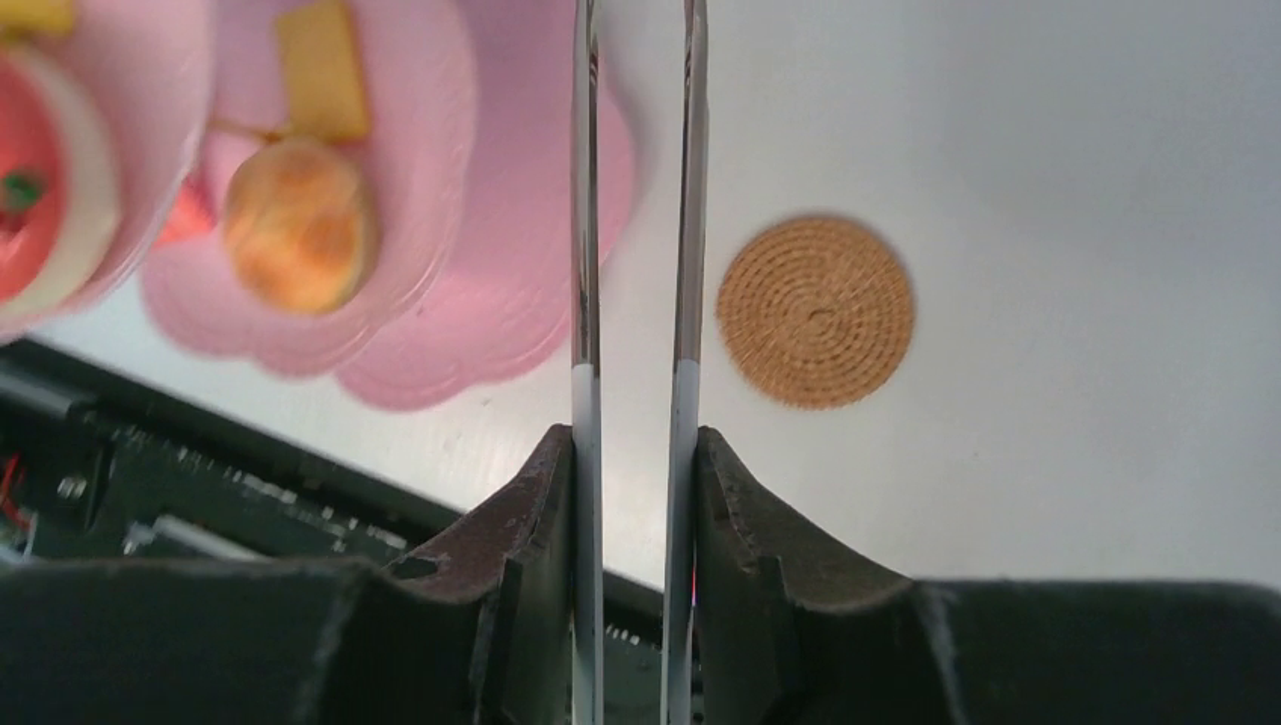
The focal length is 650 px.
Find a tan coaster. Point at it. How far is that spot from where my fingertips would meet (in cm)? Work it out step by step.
Where the fingertips would meet: pixel (638, 436), depth ≈ 14.9 cm
Tan coaster: pixel (816, 310), depth ≈ 33.9 cm
Forward = object depth − fingertip depth = 33.9 − 14.9 = 19.0 cm
Right of the fingertips ≈ 9.0 cm
Down from the fingertips ≈ -4.4 cm
Total distance = √(forward² + right² + down²) = √(19.0² + 9.0² + (-4.4)²) = 21.5 cm
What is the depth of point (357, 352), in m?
0.269
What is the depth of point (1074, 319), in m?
0.319
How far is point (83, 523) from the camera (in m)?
0.440
